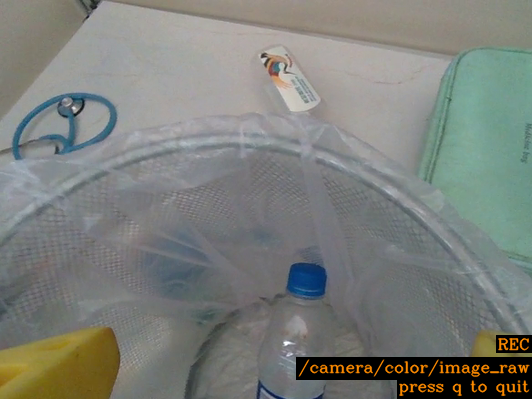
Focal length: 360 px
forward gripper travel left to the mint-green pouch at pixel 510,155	0.274 metres
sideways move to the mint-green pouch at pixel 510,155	right: 0.214 metres
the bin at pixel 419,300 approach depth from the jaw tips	0.071 metres
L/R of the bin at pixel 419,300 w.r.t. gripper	right
